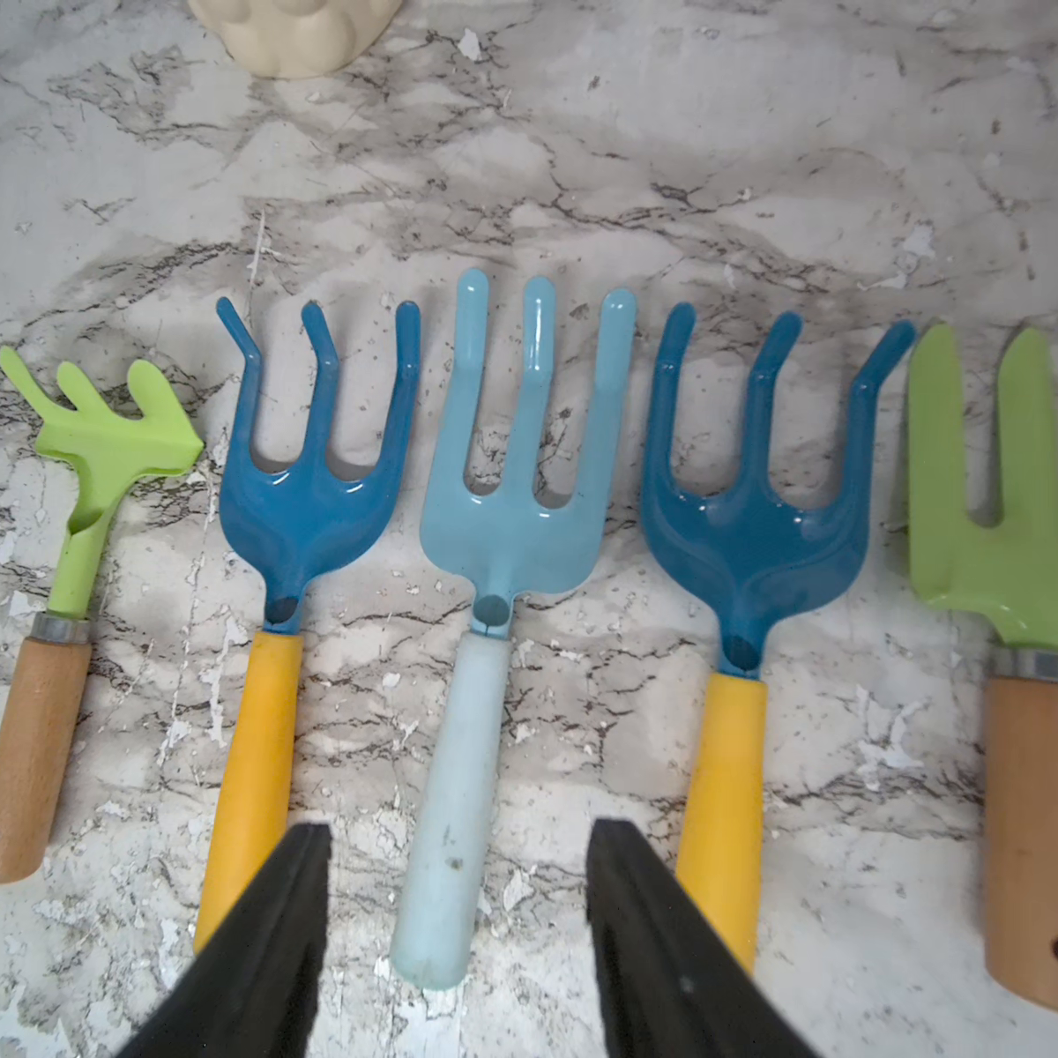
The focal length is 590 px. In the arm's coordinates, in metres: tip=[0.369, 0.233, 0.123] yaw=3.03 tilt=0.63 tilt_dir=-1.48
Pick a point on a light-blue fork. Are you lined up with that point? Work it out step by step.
Light-blue fork: at (507, 541)
Spot straight below the gripper: (486, 745)
Gap right in the picture ≈ 0.006 m
Gap up in the picture ≈ 0.062 m
Picture right, in the arm's axes = (cos(yaw), sin(yaw)) = (cos(3.03), sin(3.03)) = (-0.994, 0.111)
Picture up, in the arm's axes = (-sin(yaw), cos(yaw)) = (-0.111, -0.994)
Move = gap right * picture right + gap up * picture up = 0.006 * (-0.994, 0.111) + 0.062 * (-0.111, -0.994) = (-0.013, -0.061) m
New position = tip + move = (0.369, 0.233) + (-0.013, -0.061) = (0.356, 0.172) m
Length of the move = sqrt((-0.013)^2 + (-0.061)^2) = 0.062 m
Lined up (within 0.02 m)? 0.062 >= 0.02, so no
